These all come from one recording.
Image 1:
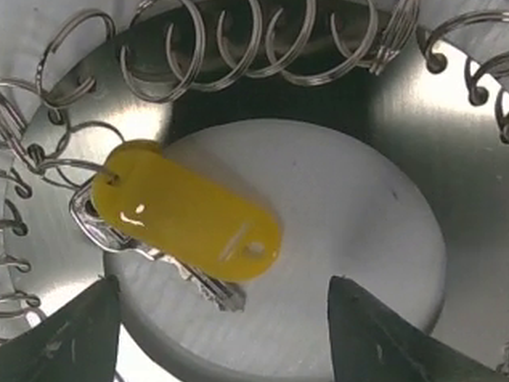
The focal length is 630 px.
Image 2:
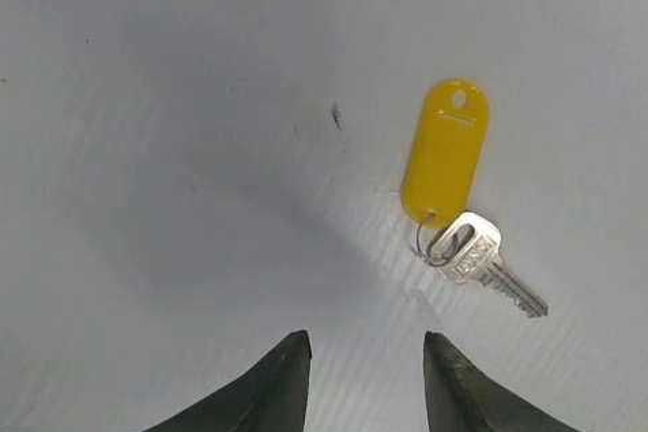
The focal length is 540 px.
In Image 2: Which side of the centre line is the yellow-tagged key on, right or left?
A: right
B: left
A
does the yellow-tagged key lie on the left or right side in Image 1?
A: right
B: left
B
